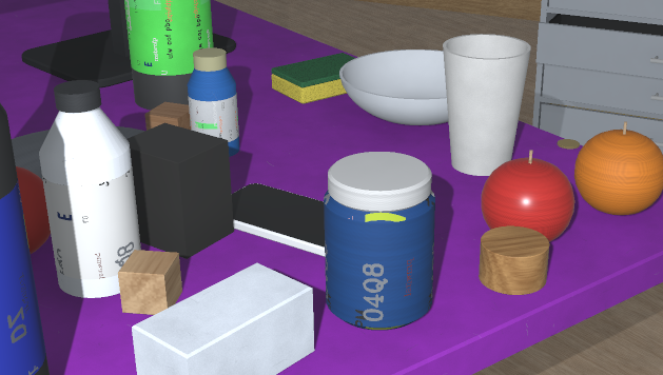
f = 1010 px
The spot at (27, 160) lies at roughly 93.3 cm from the camera.
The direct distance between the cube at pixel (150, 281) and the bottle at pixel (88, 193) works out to 7.3 cm.
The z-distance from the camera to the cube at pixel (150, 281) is 68.9 cm.
